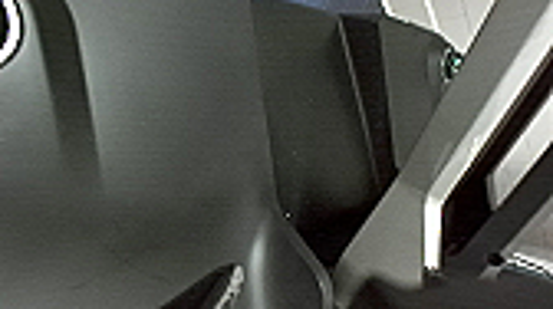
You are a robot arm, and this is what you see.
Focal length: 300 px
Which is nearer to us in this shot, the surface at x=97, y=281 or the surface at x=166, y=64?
the surface at x=97, y=281
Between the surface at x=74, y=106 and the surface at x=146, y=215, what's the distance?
2.8 inches
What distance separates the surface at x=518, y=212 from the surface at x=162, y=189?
9.6 inches
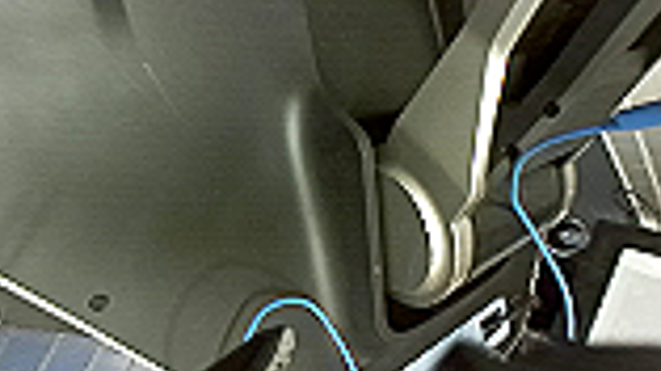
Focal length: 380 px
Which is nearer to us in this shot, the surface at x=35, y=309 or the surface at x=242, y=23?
the surface at x=35, y=309
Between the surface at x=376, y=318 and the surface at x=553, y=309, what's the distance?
46.8 inches
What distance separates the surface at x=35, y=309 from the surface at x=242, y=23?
8.2 inches
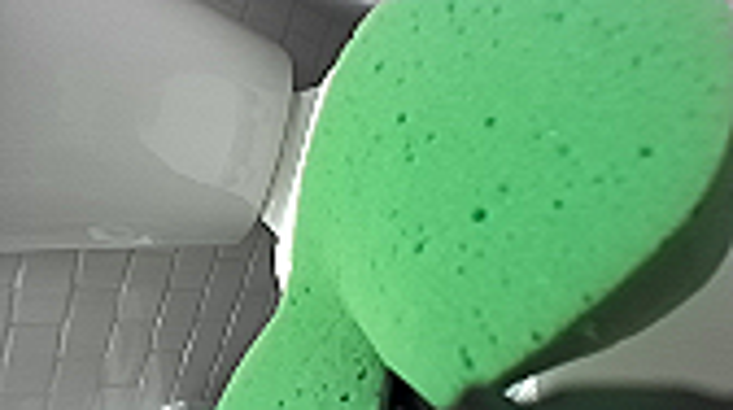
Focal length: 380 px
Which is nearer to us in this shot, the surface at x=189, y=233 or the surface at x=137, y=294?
the surface at x=189, y=233
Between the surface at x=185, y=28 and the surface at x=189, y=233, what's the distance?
10.9 inches
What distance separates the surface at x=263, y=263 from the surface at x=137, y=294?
10.3 inches
